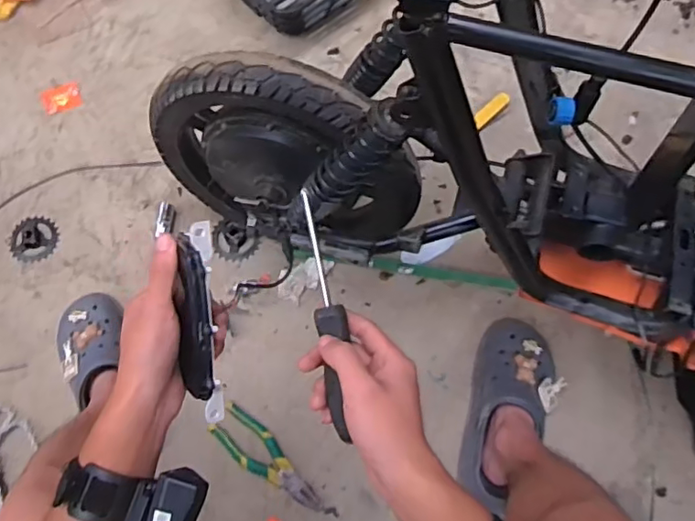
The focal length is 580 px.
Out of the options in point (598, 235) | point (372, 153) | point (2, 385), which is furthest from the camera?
point (2, 385)

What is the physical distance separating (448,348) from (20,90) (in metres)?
0.94

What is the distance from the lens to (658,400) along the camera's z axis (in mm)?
955

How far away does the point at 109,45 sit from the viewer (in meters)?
1.13

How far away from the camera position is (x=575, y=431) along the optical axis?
96.5 centimetres

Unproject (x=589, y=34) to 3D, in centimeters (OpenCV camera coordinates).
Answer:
(47.4, -45.0, 120.4)

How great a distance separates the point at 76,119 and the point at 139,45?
0.21m

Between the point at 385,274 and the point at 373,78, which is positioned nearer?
the point at 373,78

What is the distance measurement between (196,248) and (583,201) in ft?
1.59

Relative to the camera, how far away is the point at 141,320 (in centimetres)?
41.7

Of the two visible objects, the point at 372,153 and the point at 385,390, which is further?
the point at 372,153

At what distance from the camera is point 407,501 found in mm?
407

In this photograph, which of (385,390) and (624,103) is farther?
(624,103)

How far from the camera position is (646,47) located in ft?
4.08

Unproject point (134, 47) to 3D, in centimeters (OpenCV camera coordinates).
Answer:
(-43.6, -43.6, 113.4)

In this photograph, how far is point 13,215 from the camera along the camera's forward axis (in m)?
0.98

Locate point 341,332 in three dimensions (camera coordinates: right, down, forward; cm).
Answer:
(-0.6, 5.7, 46.0)

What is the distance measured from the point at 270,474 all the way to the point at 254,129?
50.2 centimetres

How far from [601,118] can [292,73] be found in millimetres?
755

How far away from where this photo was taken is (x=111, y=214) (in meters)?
1.00

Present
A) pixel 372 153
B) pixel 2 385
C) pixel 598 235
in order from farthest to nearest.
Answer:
pixel 2 385, pixel 598 235, pixel 372 153

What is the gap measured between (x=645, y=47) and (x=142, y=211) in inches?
41.45

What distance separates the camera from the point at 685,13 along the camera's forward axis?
4.127 feet
